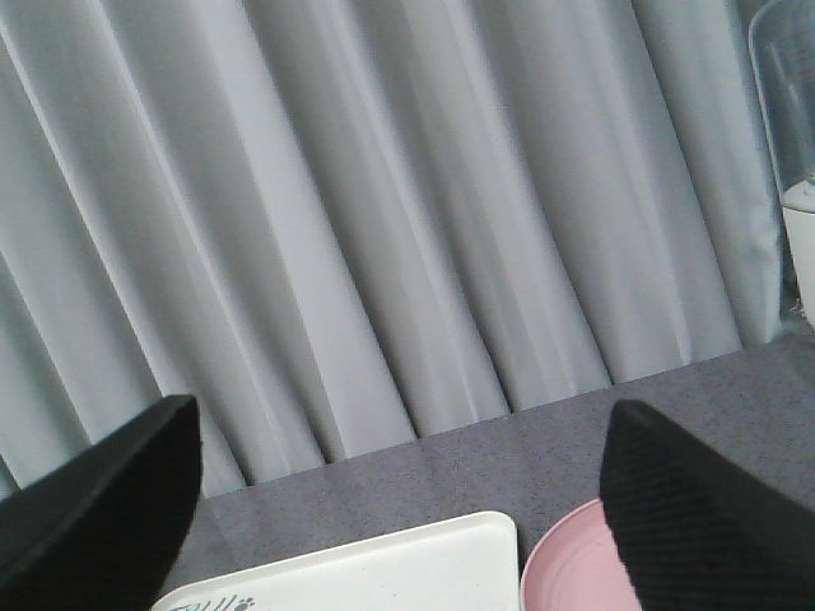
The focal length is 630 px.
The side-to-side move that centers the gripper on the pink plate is 5.1 in right.
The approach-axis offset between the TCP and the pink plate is 10.5 in.
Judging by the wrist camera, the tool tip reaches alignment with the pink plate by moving down.
